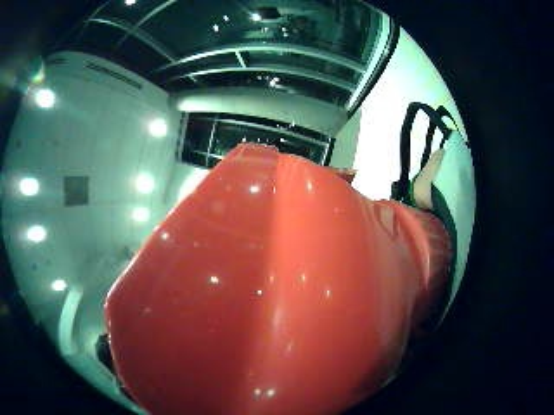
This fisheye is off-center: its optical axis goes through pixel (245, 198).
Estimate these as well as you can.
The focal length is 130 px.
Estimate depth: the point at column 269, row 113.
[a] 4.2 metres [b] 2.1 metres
b
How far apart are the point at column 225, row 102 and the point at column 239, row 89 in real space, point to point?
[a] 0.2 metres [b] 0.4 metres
b
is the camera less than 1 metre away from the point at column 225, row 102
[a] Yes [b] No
b
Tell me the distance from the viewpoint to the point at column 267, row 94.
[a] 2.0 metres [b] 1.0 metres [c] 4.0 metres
a
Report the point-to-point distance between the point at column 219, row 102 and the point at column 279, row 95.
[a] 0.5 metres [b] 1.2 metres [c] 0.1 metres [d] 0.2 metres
b
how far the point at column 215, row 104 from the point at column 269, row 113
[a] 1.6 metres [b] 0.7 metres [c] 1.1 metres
c
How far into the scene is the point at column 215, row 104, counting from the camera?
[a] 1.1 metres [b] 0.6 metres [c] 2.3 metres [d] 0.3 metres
c
